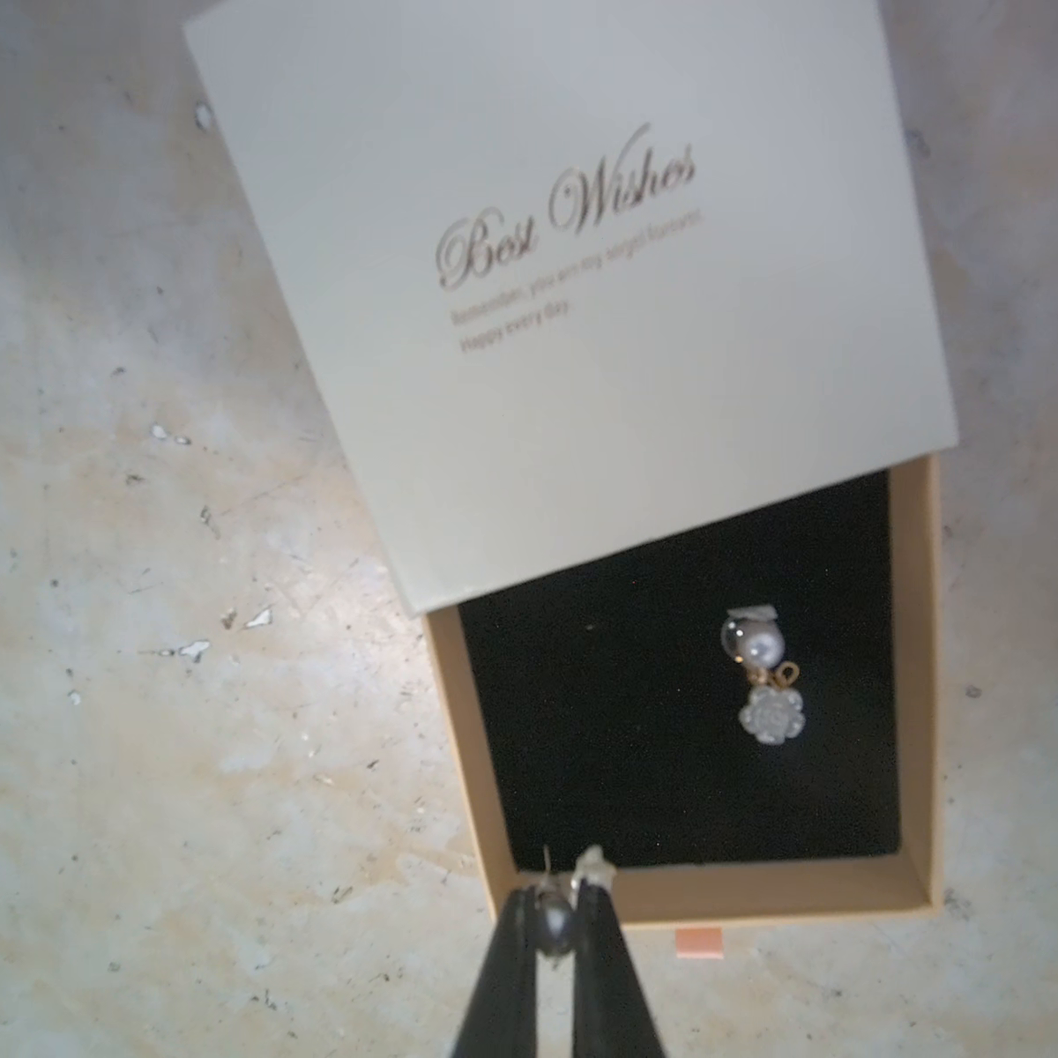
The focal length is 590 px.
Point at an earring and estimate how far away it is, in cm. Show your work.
Position in the image: (773, 718)
Endpoints: (749, 607), (780, 743)
Size in pixels = √((780 − 749)² + (743 − 607)²) = 139 px
Physical size ≈ 2.9 cm
Distance from the camera = focal length × physical size ÷ size in pixels = 590 × 2.9 ÷ 139 = 12.3 cm
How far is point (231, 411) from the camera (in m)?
0.143
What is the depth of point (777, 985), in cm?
16.0
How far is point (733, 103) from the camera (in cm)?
8.3
